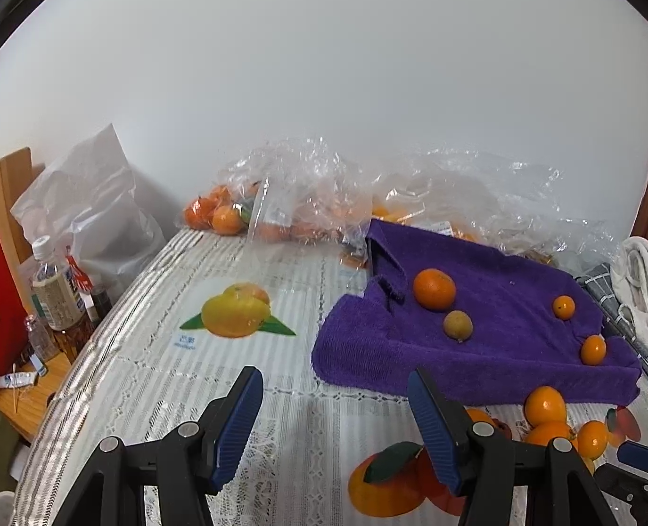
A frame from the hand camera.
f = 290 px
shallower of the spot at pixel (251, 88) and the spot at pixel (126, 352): The spot at pixel (126, 352).
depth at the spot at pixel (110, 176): 29.3 cm.
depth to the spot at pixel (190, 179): 43.1 cm.
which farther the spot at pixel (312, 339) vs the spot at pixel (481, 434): The spot at pixel (312, 339).
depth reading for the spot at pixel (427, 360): 15.8 cm.
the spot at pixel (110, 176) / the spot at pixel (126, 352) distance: 26.2 cm.
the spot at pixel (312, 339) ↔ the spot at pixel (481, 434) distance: 15.5 cm.
